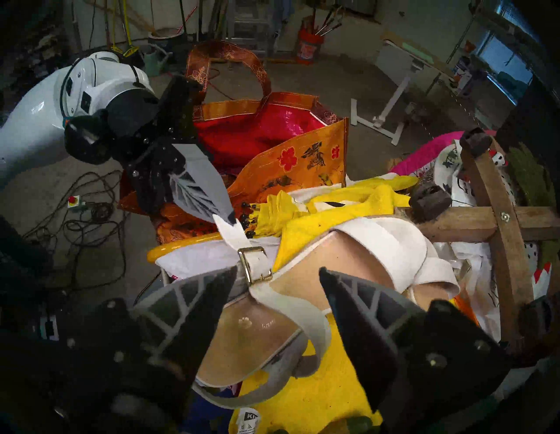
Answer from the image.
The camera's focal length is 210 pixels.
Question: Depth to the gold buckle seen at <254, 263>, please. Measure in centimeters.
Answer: 15.6 centimetres.

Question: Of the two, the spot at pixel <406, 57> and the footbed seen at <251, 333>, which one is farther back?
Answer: The spot at pixel <406, 57>.

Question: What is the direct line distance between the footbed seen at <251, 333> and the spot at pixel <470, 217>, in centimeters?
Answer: 31.2 centimetres.

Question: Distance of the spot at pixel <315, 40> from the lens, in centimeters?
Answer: 220.3 centimetres.

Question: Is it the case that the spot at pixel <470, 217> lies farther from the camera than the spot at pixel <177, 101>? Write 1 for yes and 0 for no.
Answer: 1

